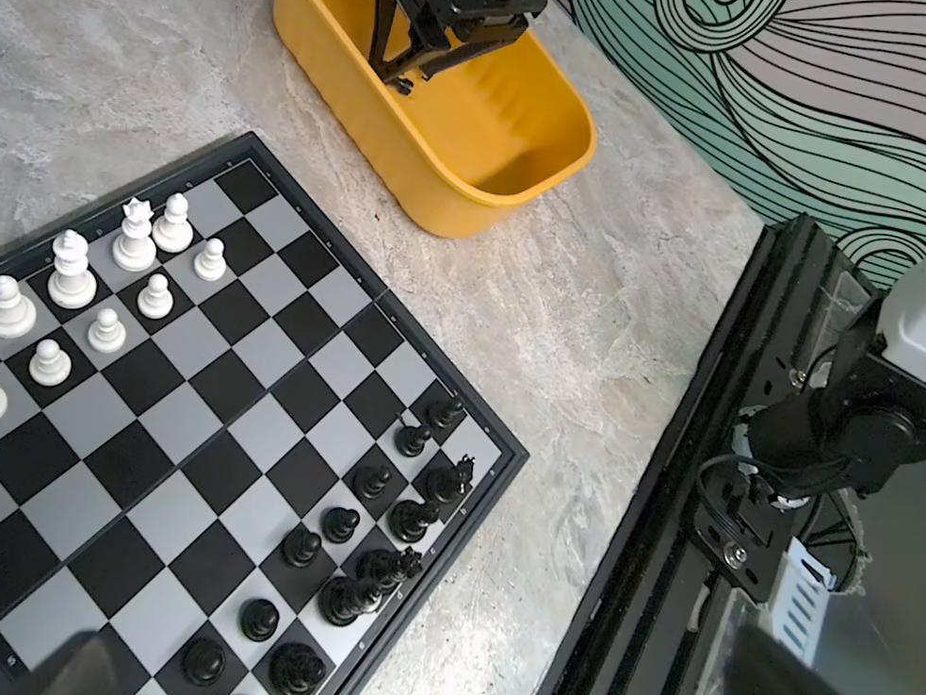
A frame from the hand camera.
Would turning the camera to the right make the white pawn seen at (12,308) drift toward the edge of the frame?
Answer: Yes.
Seen from the camera, would moving rightward make the gripper's sideways miss of the white pawn worse?
Answer: Yes.
Which side border of the image, left or right, has more space between it and the board seen at (106,513)?
Answer: Right.
